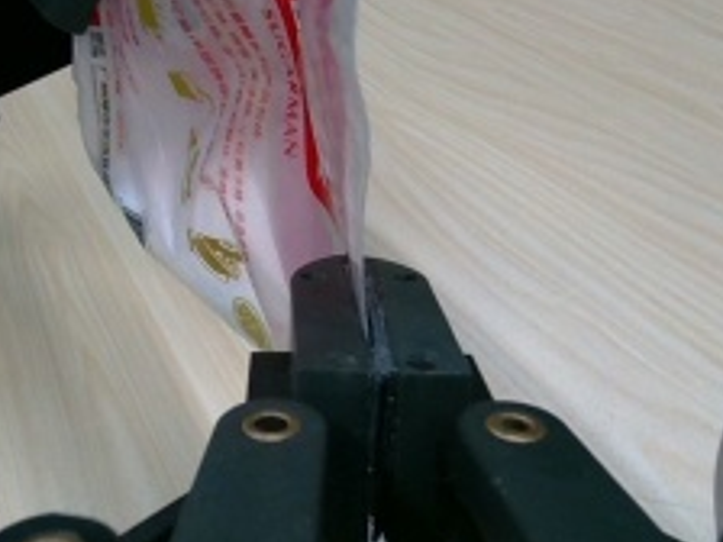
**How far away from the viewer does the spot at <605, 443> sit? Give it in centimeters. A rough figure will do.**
28

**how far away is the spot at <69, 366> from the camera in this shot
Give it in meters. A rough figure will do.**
0.34

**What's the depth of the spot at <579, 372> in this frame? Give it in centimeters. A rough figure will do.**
30

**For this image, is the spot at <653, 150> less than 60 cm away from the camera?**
Yes

